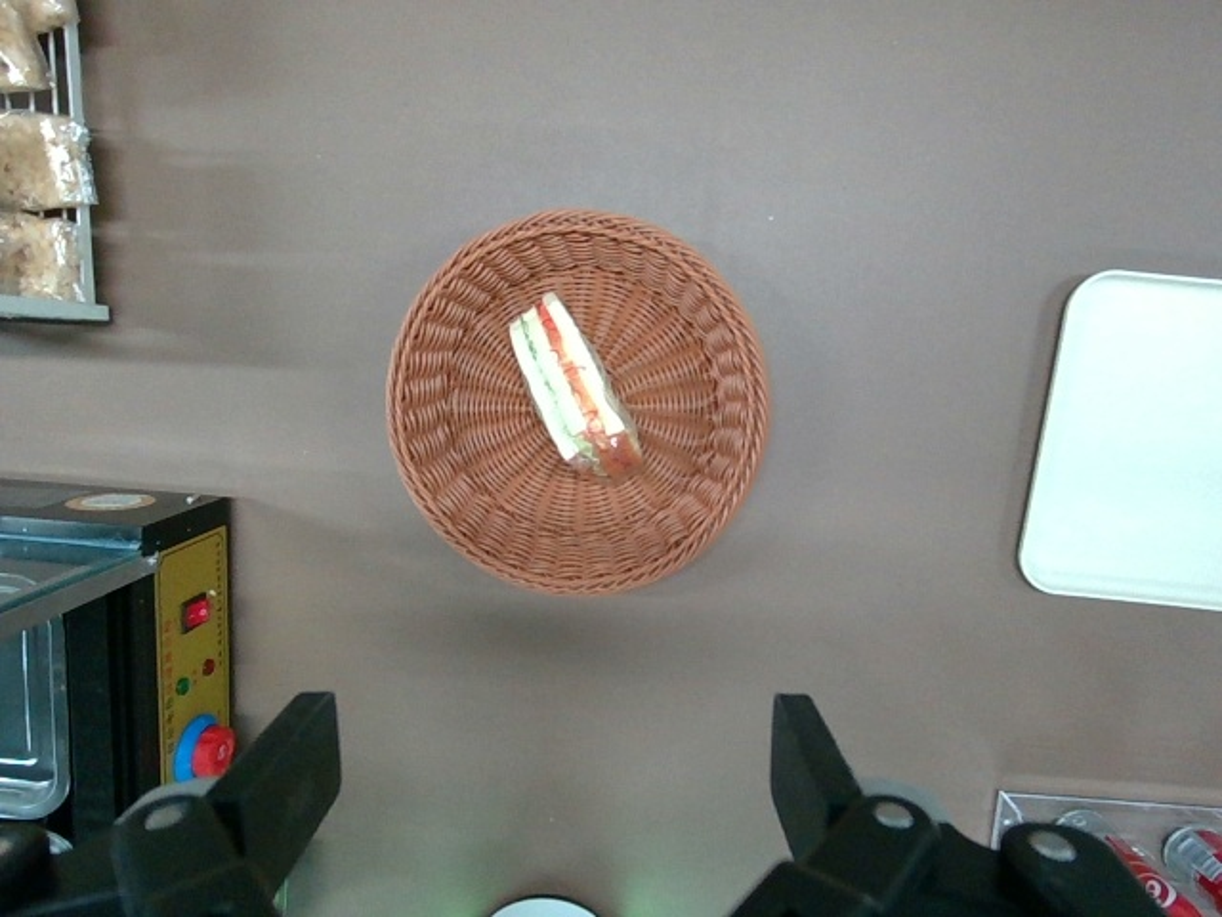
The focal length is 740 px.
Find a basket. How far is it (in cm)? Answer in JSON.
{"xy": [577, 545], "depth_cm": 61.4}
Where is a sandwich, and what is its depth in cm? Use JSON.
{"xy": [573, 384], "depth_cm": 51.5}
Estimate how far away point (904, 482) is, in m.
0.62
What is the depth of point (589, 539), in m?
0.61
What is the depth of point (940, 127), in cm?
57.1
